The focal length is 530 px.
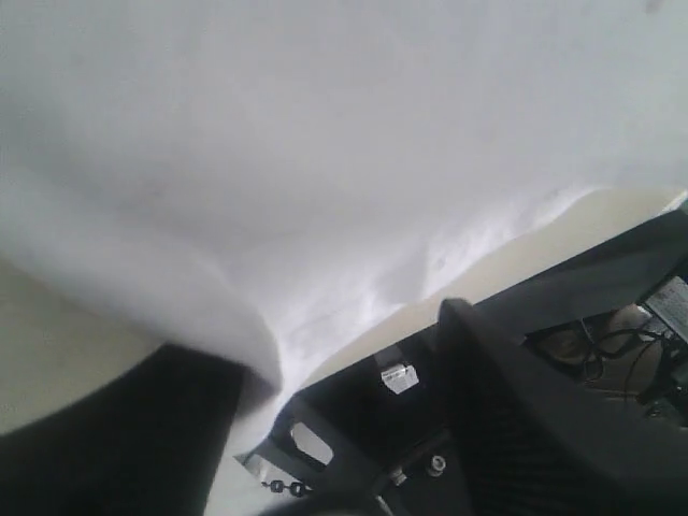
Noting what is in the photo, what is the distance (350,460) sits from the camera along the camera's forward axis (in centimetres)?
29.7

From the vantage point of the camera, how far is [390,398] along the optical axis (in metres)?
0.30

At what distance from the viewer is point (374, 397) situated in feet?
0.97

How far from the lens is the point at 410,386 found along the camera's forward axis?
11.71 inches

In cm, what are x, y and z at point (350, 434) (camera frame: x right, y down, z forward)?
(0.5, 11.0, 29.0)

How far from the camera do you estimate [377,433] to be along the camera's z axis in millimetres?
291

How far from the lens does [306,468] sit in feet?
1.04

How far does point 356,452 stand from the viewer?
0.958 ft

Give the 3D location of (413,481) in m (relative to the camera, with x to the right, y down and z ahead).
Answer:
(0.039, 0.136, 0.294)

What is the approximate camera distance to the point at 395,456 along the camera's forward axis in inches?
11.43

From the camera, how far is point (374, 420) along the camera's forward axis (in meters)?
0.29

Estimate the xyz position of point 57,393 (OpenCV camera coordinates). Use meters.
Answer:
(-0.062, 0.035, 0.117)

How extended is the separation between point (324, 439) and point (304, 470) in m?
0.04
